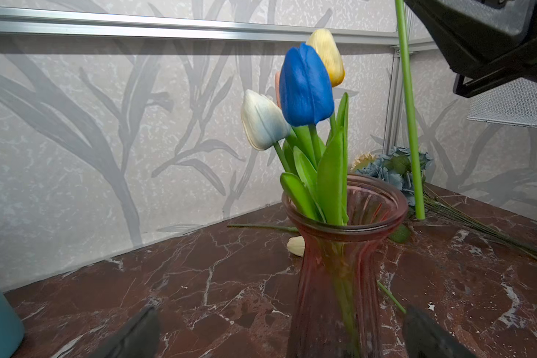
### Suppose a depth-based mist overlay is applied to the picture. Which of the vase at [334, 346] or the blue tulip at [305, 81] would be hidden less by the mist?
the blue tulip

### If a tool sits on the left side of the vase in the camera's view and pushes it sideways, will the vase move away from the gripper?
yes

